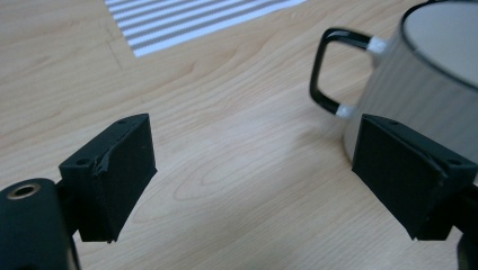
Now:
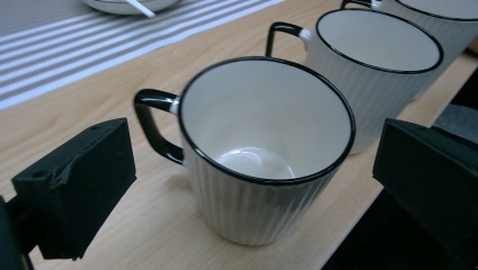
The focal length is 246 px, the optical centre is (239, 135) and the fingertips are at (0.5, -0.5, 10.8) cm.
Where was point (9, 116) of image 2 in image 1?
[153, 60]
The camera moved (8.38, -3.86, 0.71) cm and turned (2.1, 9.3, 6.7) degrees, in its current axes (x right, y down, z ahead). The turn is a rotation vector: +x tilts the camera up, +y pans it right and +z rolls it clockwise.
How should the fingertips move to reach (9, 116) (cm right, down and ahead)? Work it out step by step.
Same point in image 1: (153, 60)
Lens distortion: small
With the camera's turn undone = (153, 60) rotated by (-2.1, -9.3, -6.7) degrees = (98, 78)
Shift in x = 98 - 9 = 89 px
Pixels from centre = 98 - 239 = -141 px
Depth = (focal length * move right - pixels from centre * move ahead) / shift = (246 * 8.38 - (-141) * 0.71) / 89 = (2061.48 - (-100.11)) / 89 = 2161.59 / 89 = 24.3 cm
Right of the camera ≈ -23.0 cm
Down from the camera ≈ -1.9 cm
From the fingertips = (right, down, depth) - fingertips = (-23.0, -1.9, 24.3) - (0.5, -0.5, 10.8) = (-23.5, -1.4, 13.5) cm
Between the fingers? no
